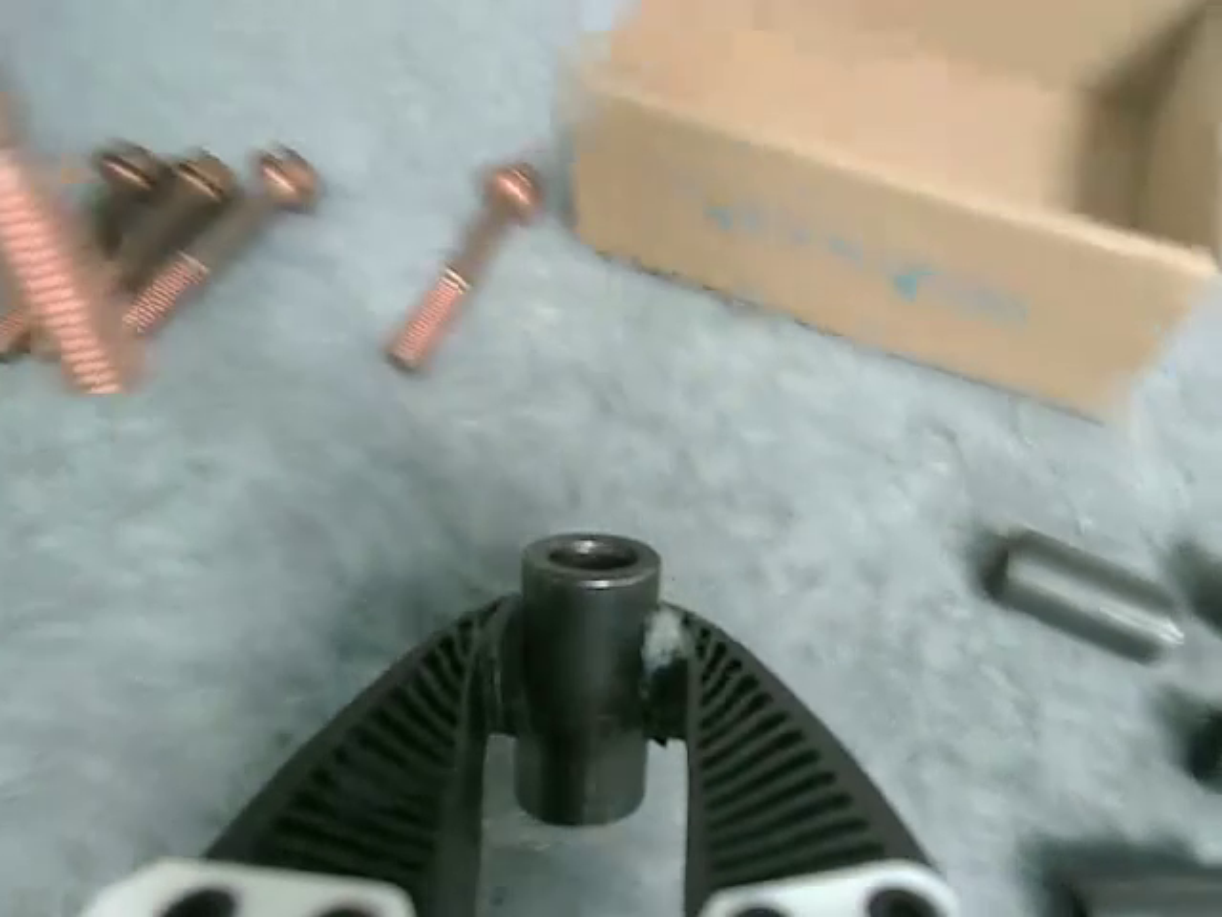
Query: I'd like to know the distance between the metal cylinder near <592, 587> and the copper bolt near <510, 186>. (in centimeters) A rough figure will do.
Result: 17 cm.
